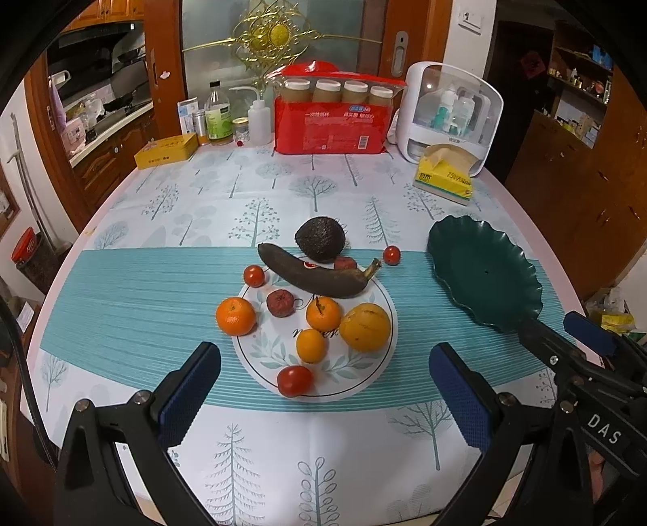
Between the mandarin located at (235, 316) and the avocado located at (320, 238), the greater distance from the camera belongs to the avocado.
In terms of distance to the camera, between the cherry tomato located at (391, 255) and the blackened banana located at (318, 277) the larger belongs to the cherry tomato.
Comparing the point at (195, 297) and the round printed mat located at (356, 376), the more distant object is the point at (195, 297).
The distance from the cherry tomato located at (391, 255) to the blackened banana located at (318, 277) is 0.12 metres.
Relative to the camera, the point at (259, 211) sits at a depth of 0.41 metres.
